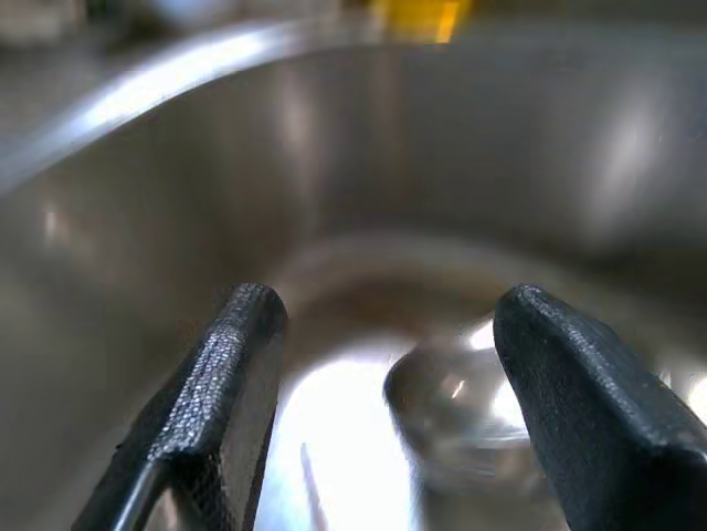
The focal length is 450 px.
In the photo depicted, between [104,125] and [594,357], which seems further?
[104,125]

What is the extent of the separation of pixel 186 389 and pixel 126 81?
27.6cm

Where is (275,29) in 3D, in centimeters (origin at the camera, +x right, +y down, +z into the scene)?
(-5.5, -16.2, 31.2)

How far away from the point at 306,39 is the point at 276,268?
175 mm

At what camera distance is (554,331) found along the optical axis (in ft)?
0.256

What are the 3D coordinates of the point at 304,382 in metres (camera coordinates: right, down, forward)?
(-0.038, 0.094, 0.344)

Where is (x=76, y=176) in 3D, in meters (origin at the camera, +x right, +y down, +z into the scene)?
(-0.149, -0.045, 0.239)

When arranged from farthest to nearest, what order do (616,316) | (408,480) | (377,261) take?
(377,261), (616,316), (408,480)

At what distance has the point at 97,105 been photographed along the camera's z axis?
0.256 meters

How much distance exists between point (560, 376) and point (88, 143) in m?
0.257

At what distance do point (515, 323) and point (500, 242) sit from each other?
0.291m

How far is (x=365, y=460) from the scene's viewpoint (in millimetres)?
298

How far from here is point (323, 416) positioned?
32.3 cm

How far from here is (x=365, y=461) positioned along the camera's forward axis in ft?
0.977

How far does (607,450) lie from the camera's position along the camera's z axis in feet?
0.204

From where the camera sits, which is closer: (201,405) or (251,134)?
(201,405)

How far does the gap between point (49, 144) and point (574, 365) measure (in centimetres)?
26.0

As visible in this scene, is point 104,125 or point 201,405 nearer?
point 201,405

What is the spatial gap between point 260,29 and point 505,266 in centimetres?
26.1

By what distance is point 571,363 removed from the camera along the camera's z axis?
7.1cm

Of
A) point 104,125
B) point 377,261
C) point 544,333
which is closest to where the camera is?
point 544,333

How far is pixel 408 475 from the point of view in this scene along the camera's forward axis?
11.34 inches

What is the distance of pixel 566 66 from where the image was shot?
269 mm
